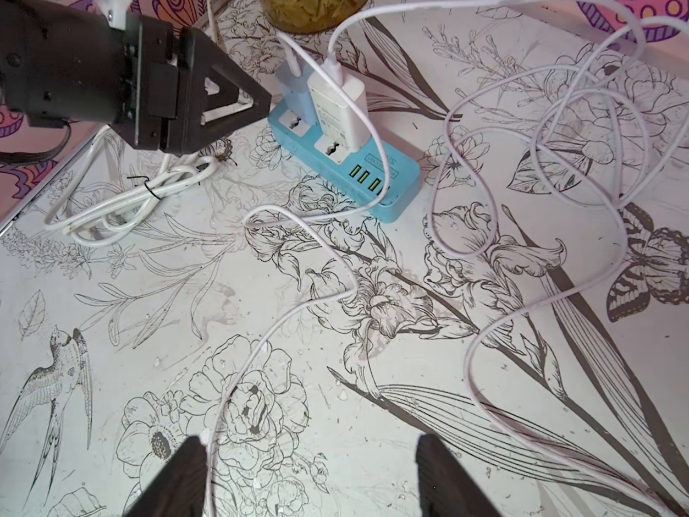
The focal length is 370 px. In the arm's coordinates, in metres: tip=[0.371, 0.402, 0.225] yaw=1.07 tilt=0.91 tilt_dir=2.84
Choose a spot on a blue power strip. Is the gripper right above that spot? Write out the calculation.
Blue power strip: pixel (353, 171)
Going straight down, the gripper lands at: (377, 436)
Error right in the picture: about -0.006 m
Error up in the picture: about 0.198 m
Picture right, in the arm's axes = (cos(yaw), sin(yaw)) = (cos(1.07), sin(1.07)) = (0.480, 0.877)
Picture up, in the arm's axes = (-sin(yaw), cos(yaw)) = (-0.877, 0.480)
Move = error right * picture right + error up * picture up = -0.006 * (0.480, 0.877) + 0.198 * (-0.877, 0.480) = (-0.177, 0.090) m
Target = tip + move = (0.371, 0.402) + (-0.177, 0.090) = (0.194, 0.492) m
Distance to move = sqrt((-0.177)^2 + 0.090^2) = 0.199 m
Lined up (within 0.02 m)? 0.199 >= 0.02, so no
